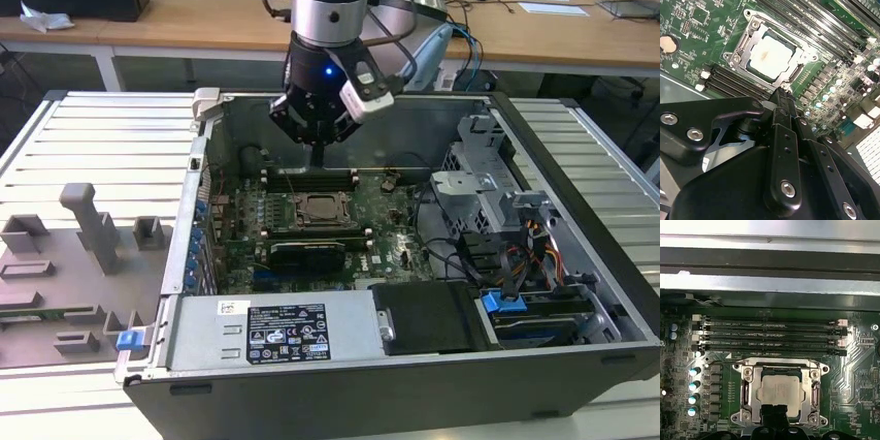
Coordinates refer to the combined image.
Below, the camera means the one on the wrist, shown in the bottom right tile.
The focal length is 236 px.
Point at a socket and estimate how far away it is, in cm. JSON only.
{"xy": [824, 369], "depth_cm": 25.0}
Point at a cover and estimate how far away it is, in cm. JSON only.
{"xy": [748, 388], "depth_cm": 24.3}
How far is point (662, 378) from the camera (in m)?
0.25
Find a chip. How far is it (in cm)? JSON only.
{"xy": [778, 393], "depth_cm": 24.1}
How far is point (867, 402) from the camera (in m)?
0.25
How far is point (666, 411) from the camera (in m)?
0.25
